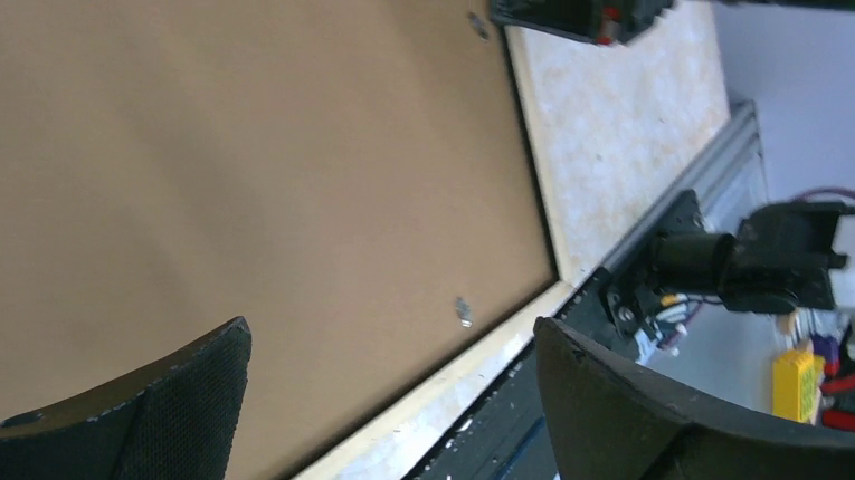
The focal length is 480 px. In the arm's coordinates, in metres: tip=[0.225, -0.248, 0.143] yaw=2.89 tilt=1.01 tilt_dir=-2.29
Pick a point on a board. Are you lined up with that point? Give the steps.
Board: at (198, 162)
Going straight down, the gripper lands at: (251, 301)
Offset right in the image ≈ -0.027 m
Offset up in the image ≈ 0.069 m
Image right, in the arm's axes = (cos(yaw), sin(yaw)) = (cos(2.89), sin(2.89)) = (-0.969, 0.249)
Image up, in the arm's axes = (-sin(yaw), cos(yaw)) = (-0.249, -0.969)
Move = offset right × image right + offset up × image up = -0.027 × (-0.969, 0.249) + 0.069 × (-0.249, -0.969) = (0.009, -0.074) m
New position = tip + move = (0.225, -0.248) + (0.009, -0.074) = (0.234, -0.322) m
Length of the move = √(0.009² + (-0.074)²) = 0.075 m
Lined up (within 0.02 m)? 0.075 ≥ 0.02, so no
